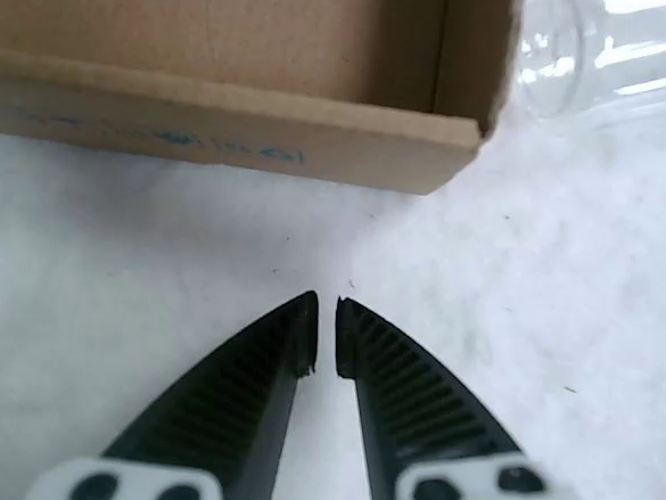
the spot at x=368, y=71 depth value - 16.3 cm
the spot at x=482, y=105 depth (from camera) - 11.2 cm
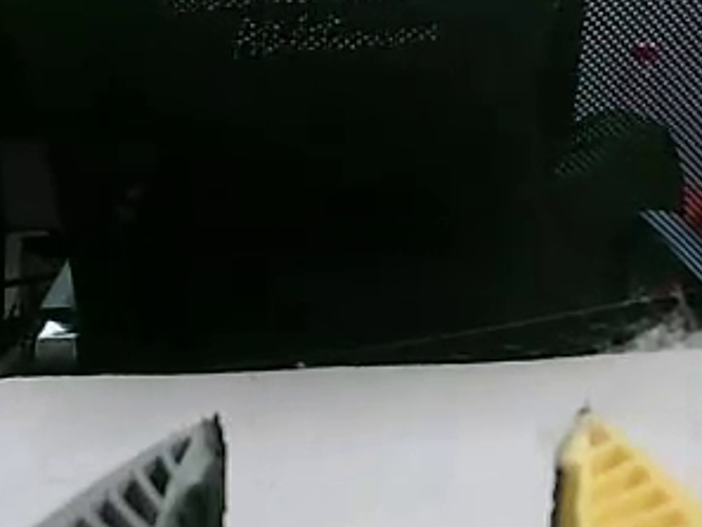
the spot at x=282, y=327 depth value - 65.3 cm
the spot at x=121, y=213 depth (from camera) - 61.1 cm
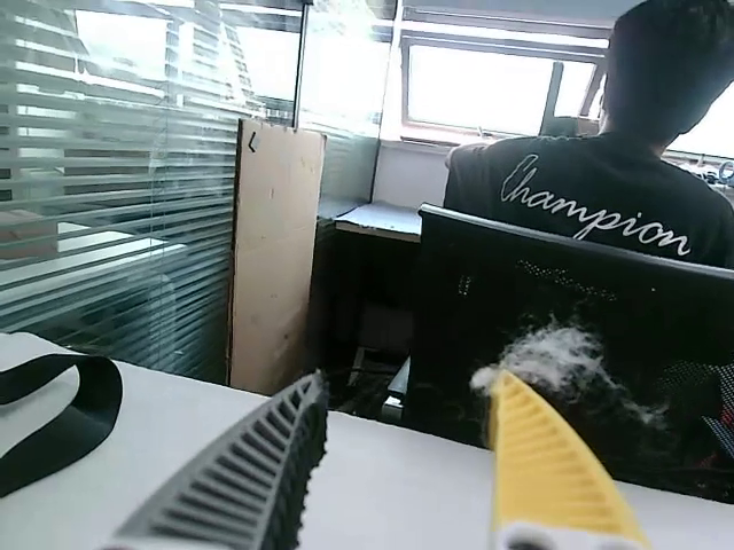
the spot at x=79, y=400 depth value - 44.4 cm
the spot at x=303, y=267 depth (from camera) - 134.4 cm
